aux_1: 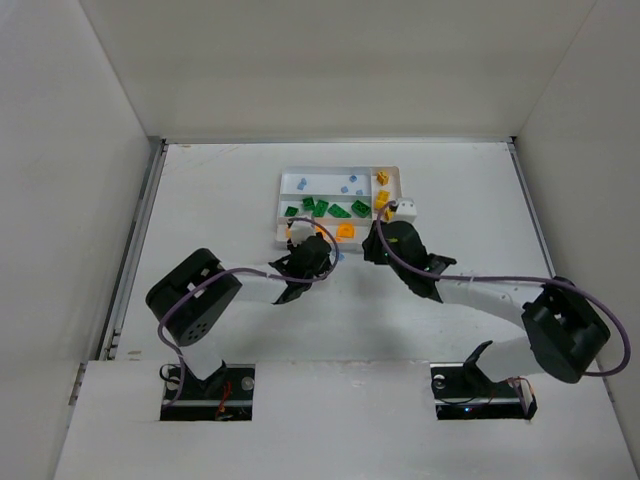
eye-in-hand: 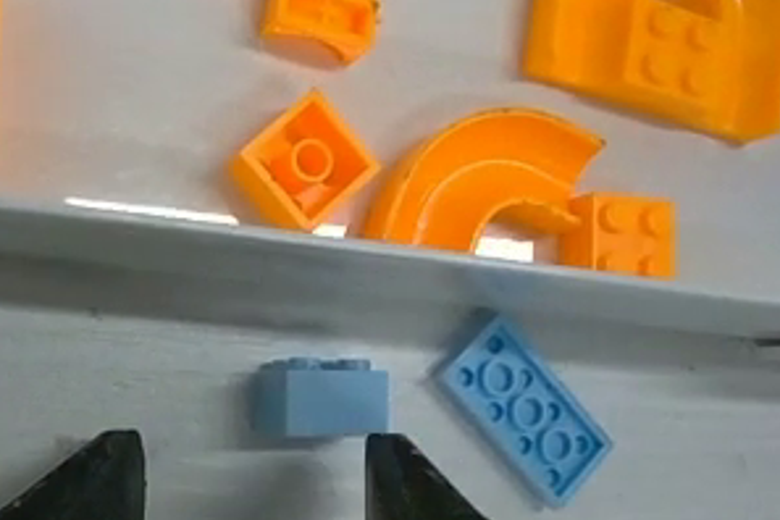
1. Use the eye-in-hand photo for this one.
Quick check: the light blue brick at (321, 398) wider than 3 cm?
no
